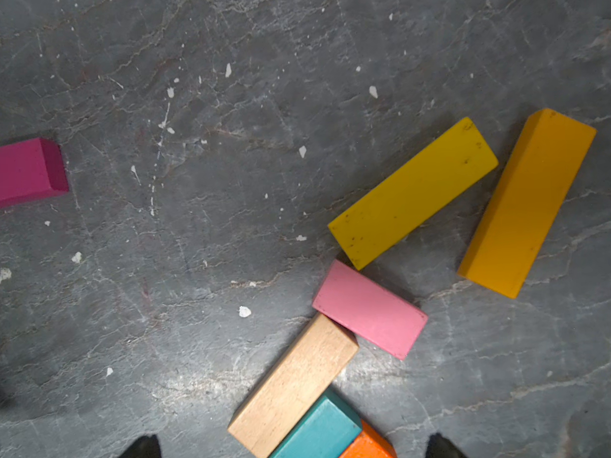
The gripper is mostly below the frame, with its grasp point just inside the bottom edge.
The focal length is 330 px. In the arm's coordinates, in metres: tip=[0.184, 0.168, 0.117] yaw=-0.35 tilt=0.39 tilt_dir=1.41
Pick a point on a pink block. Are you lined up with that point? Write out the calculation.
Pink block: at (351, 300)
Going straight down, the gripper lands at: (315, 342)
Offset right in the picture ≈ 0.021 m
Offset up in the picture ≈ 0.022 m
Picture right, in the arm's axes = (cos(yaw), sin(yaw)) = (cos(-0.35), sin(-0.35)) = (0.939, -0.343)
Picture up, in the arm's axes = (-sin(yaw), cos(yaw)) = (0.343, 0.939)
Move = offset right · picture right + offset up · picture up = 0.021 · (0.939, -0.343) + 0.022 · (0.343, 0.939) = (0.027, 0.013) m
Target = tip + move = (0.184, 0.168) + (0.027, 0.013) = (0.211, 0.181) m
Distance to move = √(0.027² + 0.013²) = 0.030 m
Lined up (within 0.02 m)? 0.030 ≥ 0.02, so no
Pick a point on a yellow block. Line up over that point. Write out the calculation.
Yellow block: at (457, 159)
Going straight down, the gripper lands at: (315, 342)
Offset right in the picture ≈ 0.075 m
Offset up in the picture ≈ 0.095 m
Picture right, in the arm's axes = (cos(yaw), sin(yaw)) = (cos(-0.35), sin(-0.35)) = (0.939, -0.343)
Picture up, in the arm's axes = (-sin(yaw), cos(yaw)) = (0.343, 0.939)
Move = offset right · picture right + offset up · picture up = 0.075 · (0.939, -0.343) + 0.095 · (0.343, 0.939) = (0.103, 0.063) m
Target = tip + move = (0.184, 0.168) + (0.103, 0.063) = (0.287, 0.231) m
Distance to move = √(0.103² + 0.063²) = 0.121 m
Lined up before moving (within 0.02 m)? 0.121 ≥ 0.02, so no
